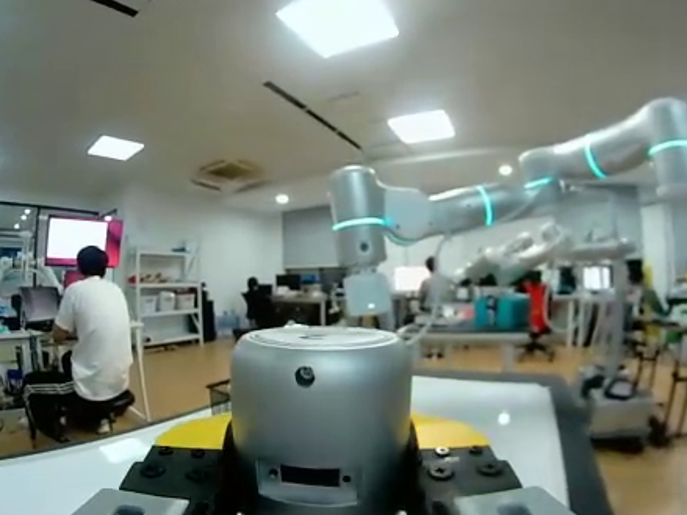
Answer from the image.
Along the camera's viewing axis, the spot at (288, 434) is 2.7 inches out.
The distance between the lens and the spot at (180, 415) is 19.4 inches.
The spot at (526, 473) appears at a camera distance of 12.0 inches.
Seen from the camera, of the spot at (431, 7) and the spot at (377, 102) the further one is the spot at (377, 102).
